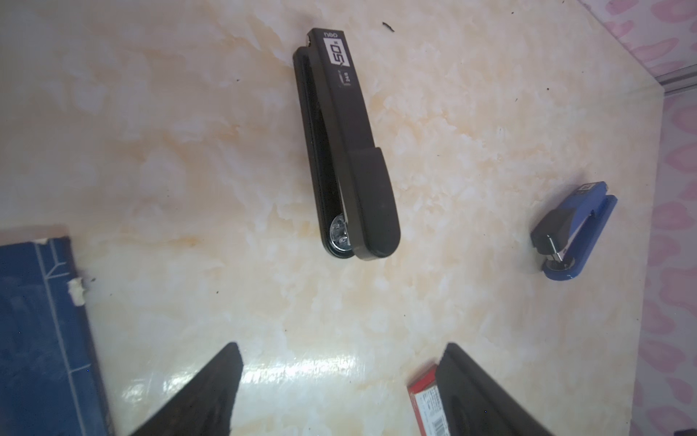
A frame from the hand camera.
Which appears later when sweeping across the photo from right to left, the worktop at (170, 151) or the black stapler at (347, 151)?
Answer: the worktop
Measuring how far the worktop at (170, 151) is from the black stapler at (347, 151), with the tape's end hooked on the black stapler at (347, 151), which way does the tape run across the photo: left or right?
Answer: left
